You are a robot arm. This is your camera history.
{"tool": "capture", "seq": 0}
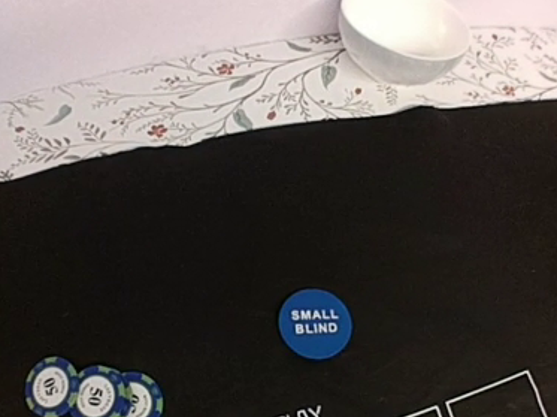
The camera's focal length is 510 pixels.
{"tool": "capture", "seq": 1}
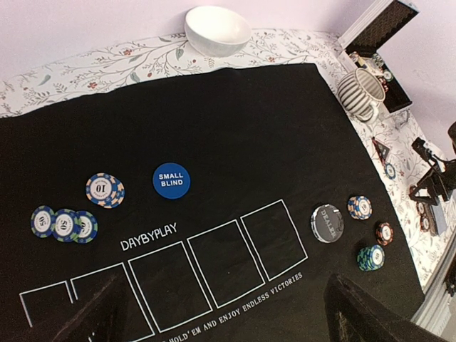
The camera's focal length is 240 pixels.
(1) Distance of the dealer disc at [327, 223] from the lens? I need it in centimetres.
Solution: 34.6 centimeters.
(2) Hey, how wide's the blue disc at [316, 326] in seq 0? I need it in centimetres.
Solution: 4.9 centimeters.
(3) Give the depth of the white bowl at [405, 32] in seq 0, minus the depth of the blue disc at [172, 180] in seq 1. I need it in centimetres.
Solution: 13.7 centimeters.
